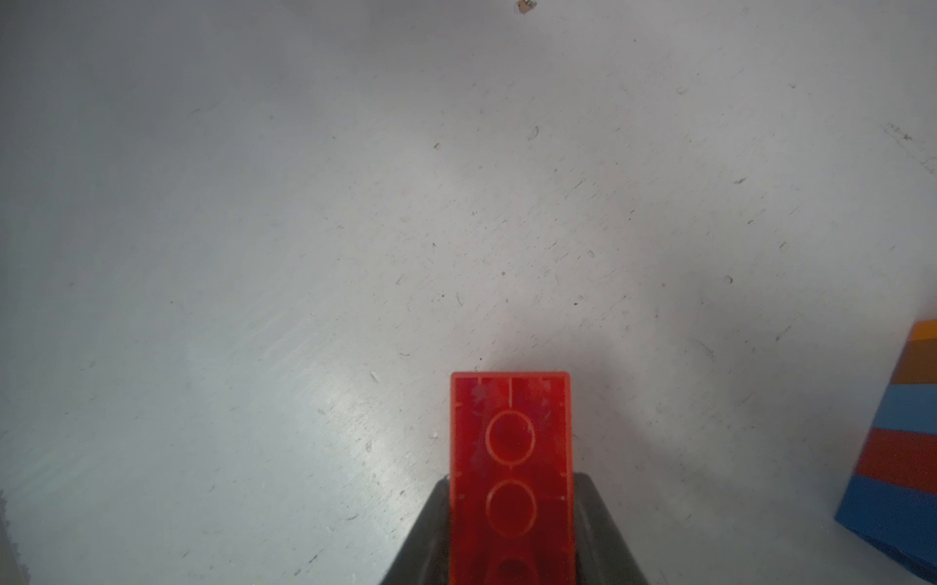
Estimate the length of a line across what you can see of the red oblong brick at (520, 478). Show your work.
True size ≈ 2.9 cm
Endpoints: (450, 478), (572, 478)
Size in the image = 572 − 450 = 122 px
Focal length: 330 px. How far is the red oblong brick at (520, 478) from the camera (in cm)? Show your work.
Depth = focal length × true size / size in the image = 330 × 2.9 / 122 = 7.8 cm
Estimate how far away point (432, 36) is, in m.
0.17
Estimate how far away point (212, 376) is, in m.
0.14
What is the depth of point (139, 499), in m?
0.13
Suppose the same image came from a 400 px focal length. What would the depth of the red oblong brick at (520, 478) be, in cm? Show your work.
Depth = focal length × true size / size in the image = 400 × 2.9 / 122 = 9.5 cm
